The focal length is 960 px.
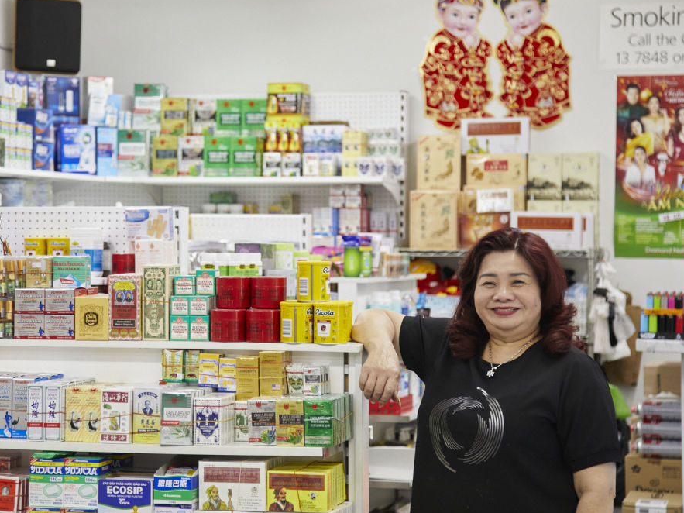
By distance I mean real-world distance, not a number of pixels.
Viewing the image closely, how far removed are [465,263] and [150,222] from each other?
189 centimetres

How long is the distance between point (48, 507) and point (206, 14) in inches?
217

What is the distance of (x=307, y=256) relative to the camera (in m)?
4.80

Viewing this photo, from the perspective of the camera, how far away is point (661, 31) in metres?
7.16

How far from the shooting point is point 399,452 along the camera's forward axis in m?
5.27

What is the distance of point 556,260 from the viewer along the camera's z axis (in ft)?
8.62

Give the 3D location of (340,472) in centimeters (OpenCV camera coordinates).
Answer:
(-1, 76, 337)

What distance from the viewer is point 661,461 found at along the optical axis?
188 inches

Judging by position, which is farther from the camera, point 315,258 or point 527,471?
point 315,258

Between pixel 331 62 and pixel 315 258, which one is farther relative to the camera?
pixel 331 62

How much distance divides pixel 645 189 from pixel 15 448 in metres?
5.13

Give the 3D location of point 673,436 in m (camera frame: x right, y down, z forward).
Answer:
(1.64, 0.89, 4.80)

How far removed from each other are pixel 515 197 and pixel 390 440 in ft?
7.02

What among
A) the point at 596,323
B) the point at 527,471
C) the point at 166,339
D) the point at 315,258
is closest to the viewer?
the point at 527,471

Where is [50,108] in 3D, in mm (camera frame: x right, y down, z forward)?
(-2073, -1056, 6796)

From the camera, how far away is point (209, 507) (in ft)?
10.9

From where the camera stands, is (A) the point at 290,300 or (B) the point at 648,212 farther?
(B) the point at 648,212

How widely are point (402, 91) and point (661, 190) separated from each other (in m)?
2.05

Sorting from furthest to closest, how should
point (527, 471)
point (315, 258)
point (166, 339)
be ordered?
1. point (315, 258)
2. point (166, 339)
3. point (527, 471)

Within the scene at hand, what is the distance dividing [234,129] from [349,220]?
1.13 meters

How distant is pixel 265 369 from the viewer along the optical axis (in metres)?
3.40

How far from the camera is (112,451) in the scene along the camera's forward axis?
3.39m

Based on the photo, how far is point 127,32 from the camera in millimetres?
8221
